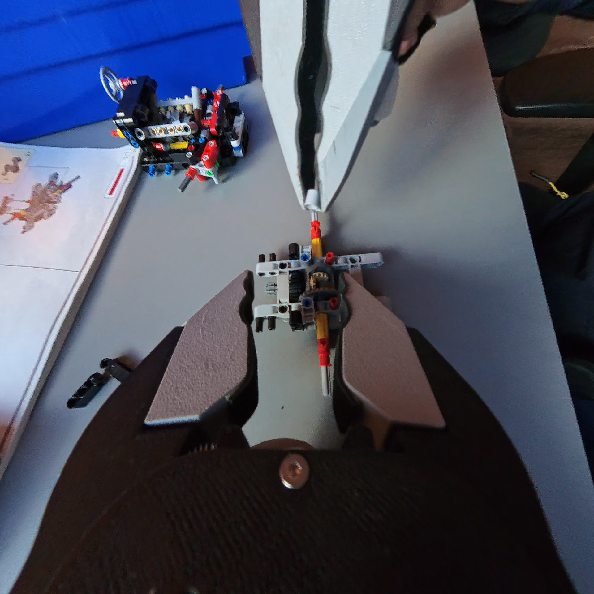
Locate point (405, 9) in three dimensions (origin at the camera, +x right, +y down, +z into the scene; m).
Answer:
(0.038, -0.100, 0.087)

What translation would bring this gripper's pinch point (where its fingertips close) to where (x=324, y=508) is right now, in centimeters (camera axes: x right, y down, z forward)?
(0.5, 5.3, -10.7)

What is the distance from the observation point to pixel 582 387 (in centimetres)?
17.7

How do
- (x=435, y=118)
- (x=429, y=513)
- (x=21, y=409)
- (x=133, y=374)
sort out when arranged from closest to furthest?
(x=429, y=513), (x=133, y=374), (x=21, y=409), (x=435, y=118)

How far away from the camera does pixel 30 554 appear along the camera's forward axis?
0.044m

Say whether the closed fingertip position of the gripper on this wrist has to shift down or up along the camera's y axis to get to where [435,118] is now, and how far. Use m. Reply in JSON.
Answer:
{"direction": "up", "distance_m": 0.152}

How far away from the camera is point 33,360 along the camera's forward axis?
0.171 m

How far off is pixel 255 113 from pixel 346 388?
288mm

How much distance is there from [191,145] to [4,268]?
181mm

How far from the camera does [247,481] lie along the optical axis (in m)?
0.048

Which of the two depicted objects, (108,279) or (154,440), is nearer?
(154,440)

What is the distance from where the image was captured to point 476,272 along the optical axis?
177 mm

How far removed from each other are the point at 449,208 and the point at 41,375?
0.319 metres

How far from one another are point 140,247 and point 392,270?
0.201 meters

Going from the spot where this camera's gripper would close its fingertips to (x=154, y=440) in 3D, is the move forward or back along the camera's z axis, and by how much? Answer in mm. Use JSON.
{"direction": "back", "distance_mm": 94}

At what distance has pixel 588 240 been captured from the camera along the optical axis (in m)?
0.199

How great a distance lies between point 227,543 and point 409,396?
2.04 inches

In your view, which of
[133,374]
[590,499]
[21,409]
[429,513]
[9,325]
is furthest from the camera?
[9,325]

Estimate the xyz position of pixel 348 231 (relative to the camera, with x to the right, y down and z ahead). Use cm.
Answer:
(4.1, -5.1, 19.7)

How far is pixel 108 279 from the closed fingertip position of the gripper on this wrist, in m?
0.155

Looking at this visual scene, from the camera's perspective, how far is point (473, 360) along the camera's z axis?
0.512 ft

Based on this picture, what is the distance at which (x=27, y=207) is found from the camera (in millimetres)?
225

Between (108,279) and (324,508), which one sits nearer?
(324,508)

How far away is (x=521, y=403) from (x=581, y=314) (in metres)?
0.099

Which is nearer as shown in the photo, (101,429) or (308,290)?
(101,429)

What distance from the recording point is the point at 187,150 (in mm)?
207

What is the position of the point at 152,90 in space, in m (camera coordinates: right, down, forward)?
(-0.121, -0.172, 0.208)
